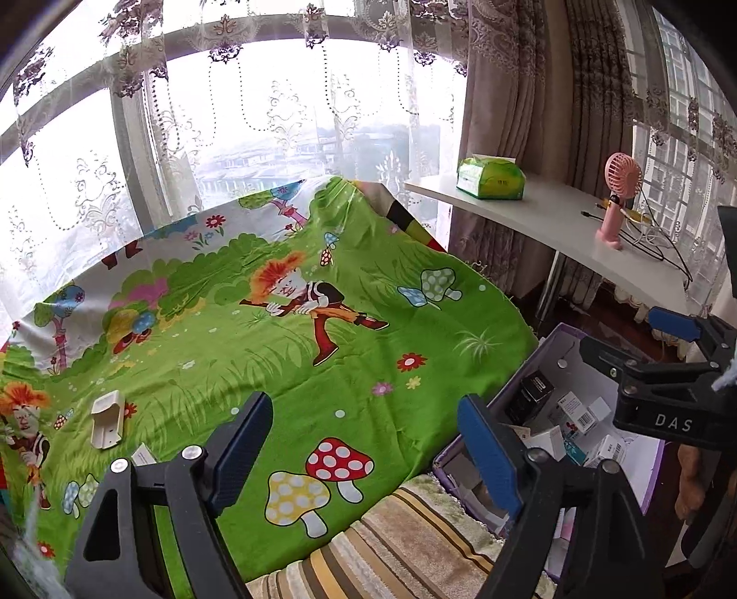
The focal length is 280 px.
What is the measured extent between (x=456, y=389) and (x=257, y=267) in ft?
1.333

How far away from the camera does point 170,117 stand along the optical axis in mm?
382

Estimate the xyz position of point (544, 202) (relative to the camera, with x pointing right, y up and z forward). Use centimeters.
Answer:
(44.0, 28.2, 54.7)

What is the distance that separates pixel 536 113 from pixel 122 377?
1.386 metres

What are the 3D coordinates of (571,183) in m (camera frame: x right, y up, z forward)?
(0.977, 0.635, 0.958)

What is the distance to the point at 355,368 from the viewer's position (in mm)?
335

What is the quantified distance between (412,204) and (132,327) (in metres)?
0.735

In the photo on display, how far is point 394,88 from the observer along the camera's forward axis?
53.5 cm

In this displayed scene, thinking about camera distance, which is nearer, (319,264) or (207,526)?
(207,526)

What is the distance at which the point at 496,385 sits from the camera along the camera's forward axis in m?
0.292

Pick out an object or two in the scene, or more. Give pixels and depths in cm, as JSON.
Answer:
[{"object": "purple box", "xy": [539, 355], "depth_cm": 33.6}, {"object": "green sheet", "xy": [276, 359], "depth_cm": 35.3}]

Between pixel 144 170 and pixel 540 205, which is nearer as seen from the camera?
pixel 144 170

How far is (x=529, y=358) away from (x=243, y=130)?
696mm

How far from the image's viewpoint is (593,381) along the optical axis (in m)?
0.333

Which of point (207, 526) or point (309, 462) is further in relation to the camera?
point (309, 462)

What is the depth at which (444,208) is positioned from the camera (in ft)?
3.104

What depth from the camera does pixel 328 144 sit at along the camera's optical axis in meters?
0.617

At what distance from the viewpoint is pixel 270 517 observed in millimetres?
201
